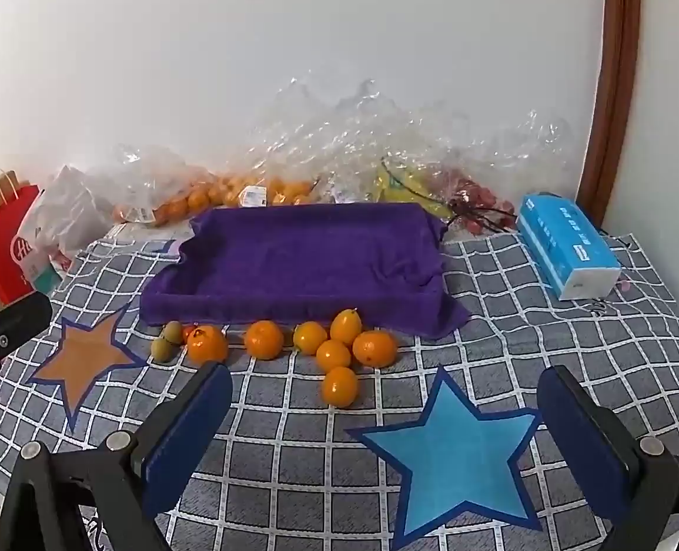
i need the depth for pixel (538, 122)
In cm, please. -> 55.9 centimeters
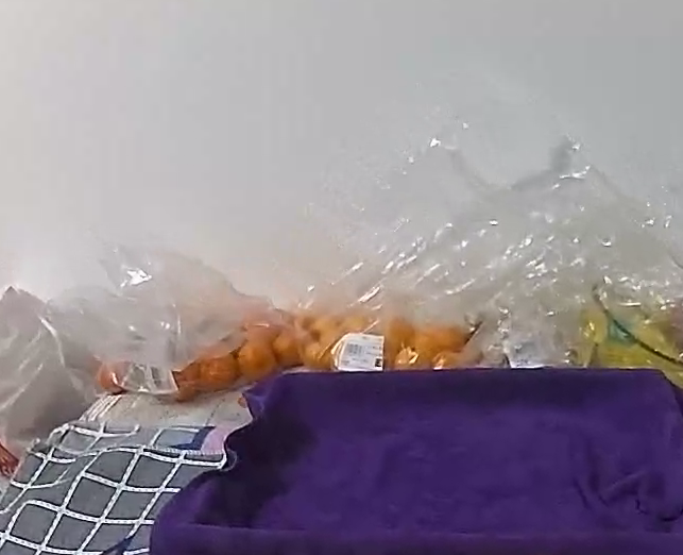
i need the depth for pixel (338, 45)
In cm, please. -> 63.5 centimeters
